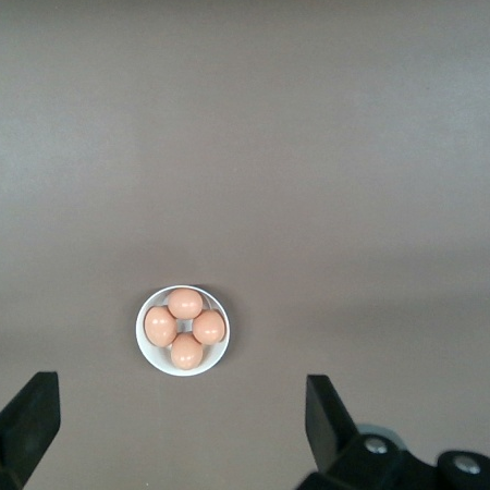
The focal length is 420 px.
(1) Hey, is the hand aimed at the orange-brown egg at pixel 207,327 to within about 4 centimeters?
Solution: no
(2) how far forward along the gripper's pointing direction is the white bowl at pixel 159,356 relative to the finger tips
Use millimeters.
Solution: about 367 millimeters
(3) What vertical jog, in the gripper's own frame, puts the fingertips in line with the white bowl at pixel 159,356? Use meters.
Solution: down by 0.147 meters
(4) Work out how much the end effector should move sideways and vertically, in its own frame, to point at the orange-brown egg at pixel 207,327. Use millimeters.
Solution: right by 6 millimeters, down by 100 millimeters
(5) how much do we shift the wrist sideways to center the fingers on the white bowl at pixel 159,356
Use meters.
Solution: left by 0.056 meters
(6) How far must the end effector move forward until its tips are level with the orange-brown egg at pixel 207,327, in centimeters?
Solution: about 34.7 centimeters
